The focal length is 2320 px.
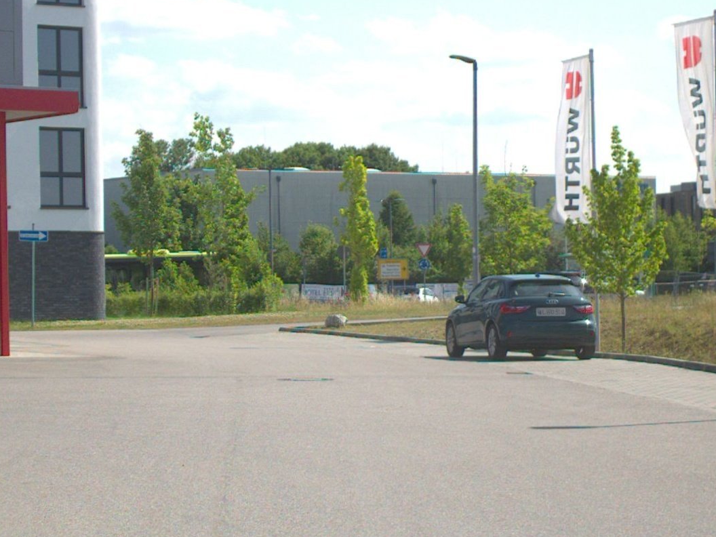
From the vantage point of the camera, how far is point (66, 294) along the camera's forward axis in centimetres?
7253

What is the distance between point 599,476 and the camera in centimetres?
1647

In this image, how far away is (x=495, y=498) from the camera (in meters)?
15.0

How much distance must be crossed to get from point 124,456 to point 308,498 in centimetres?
361

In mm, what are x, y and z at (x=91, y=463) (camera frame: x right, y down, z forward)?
(-2043, 1485, 17744)

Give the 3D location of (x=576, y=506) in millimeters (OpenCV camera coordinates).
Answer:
(1354, 1465, 14415)

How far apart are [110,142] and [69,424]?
52153 mm

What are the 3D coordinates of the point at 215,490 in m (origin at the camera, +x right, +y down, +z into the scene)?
(-0.96, 1.48, 15.53)

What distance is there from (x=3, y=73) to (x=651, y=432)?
2008cm

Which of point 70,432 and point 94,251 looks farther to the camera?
point 94,251

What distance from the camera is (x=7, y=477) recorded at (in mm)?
16597

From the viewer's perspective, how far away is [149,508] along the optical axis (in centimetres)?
1447

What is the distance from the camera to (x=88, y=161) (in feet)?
241

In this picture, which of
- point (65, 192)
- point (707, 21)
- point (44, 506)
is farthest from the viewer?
point (65, 192)

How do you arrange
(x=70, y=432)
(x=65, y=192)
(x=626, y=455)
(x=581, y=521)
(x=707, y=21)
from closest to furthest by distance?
(x=581, y=521)
(x=626, y=455)
(x=70, y=432)
(x=707, y=21)
(x=65, y=192)

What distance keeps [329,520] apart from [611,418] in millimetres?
9409

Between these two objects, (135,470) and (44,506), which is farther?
(135,470)

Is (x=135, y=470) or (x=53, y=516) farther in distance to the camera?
(x=135, y=470)

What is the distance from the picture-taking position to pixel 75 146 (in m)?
73.4

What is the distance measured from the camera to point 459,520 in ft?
45.1

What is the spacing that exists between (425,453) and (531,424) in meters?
3.54

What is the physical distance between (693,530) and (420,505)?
2046 millimetres

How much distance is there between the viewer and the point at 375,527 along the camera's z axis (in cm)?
1333
